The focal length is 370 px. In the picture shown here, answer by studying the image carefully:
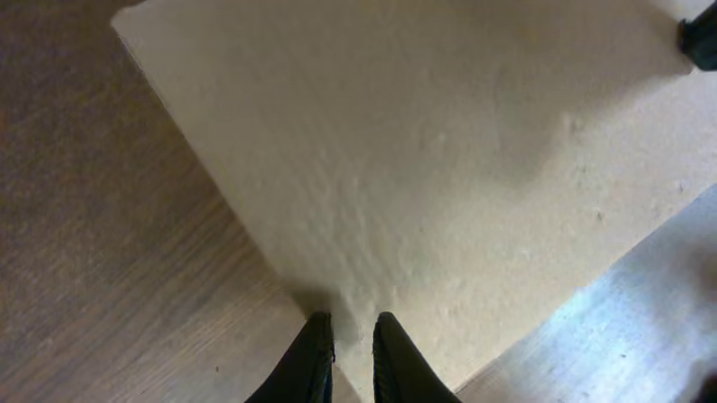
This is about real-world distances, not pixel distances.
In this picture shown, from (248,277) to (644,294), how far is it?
28.7cm

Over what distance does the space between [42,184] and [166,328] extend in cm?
8.9

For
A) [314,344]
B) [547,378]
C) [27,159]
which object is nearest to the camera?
[314,344]

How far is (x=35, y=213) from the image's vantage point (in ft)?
0.55

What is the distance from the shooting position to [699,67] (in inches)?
5.07

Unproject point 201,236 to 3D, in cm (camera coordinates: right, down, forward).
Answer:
(-8.1, 1.8, 18.6)

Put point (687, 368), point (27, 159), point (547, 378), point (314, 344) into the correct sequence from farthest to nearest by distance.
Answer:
point (687, 368) → point (547, 378) → point (27, 159) → point (314, 344)

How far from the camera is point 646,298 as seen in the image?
0.27 meters

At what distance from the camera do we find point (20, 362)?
16.8cm

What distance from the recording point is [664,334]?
0.28m

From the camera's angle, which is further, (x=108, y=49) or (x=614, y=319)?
(x=614, y=319)

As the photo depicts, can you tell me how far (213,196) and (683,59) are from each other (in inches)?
8.16

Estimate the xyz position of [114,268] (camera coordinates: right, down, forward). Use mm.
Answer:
(-120, 32, 176)

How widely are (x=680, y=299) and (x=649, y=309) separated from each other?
0.03 m

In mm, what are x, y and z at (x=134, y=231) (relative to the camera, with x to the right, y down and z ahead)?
(-111, 14, 178)

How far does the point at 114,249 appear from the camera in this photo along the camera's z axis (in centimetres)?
17.6

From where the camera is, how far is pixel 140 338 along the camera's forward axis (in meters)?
0.18

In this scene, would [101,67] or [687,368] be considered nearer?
[101,67]

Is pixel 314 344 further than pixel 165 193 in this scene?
No

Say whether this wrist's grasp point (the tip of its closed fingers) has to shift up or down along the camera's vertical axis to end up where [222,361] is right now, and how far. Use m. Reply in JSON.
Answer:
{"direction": "down", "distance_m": 0.051}

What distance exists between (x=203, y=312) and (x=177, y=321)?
0.042 feet

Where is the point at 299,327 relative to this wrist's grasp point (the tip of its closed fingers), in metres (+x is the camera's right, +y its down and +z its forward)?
(-0.032, 0.036, 0.107)

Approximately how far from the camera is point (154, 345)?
183 millimetres

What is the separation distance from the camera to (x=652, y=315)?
27.4cm

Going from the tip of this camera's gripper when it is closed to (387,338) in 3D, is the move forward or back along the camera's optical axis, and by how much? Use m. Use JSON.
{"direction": "back", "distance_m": 0.019}

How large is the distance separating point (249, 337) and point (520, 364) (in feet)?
0.59

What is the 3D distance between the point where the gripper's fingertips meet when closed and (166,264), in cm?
13.0
